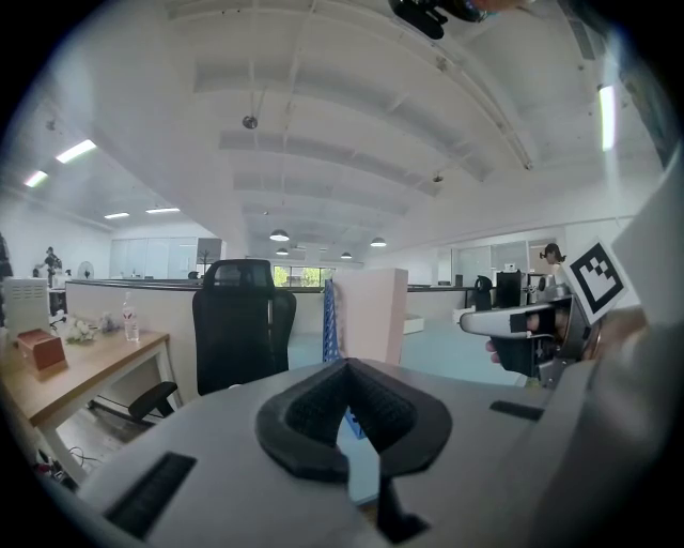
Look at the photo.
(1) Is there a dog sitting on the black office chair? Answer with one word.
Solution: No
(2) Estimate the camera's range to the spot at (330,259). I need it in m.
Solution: Depth: 6.49 meters.
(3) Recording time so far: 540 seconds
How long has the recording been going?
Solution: 540 seconds
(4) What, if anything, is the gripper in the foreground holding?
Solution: It doesn't appear to be holding anything.
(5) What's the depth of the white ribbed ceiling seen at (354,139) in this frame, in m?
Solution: Approximately 2.54 meters.
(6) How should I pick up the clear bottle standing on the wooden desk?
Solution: Grip it gently around the middle and keep it upright so it doesn't get squashed or tip over.
